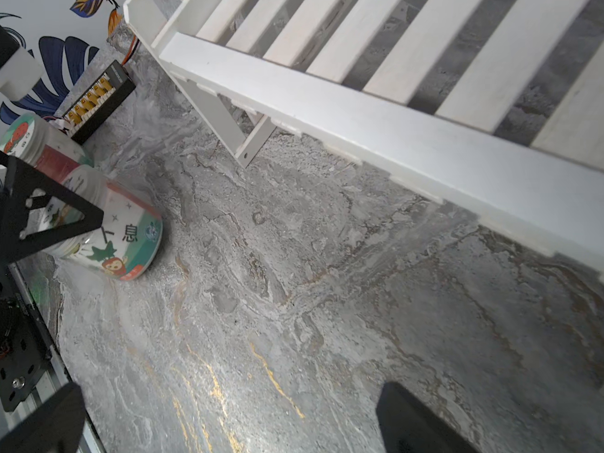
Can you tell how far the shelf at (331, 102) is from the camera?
5.2 in
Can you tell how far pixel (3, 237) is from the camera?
6.4 in
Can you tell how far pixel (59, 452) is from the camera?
2.8 in
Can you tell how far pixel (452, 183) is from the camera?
4.4 in
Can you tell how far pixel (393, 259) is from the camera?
9.9 in
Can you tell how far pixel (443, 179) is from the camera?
4.4 in
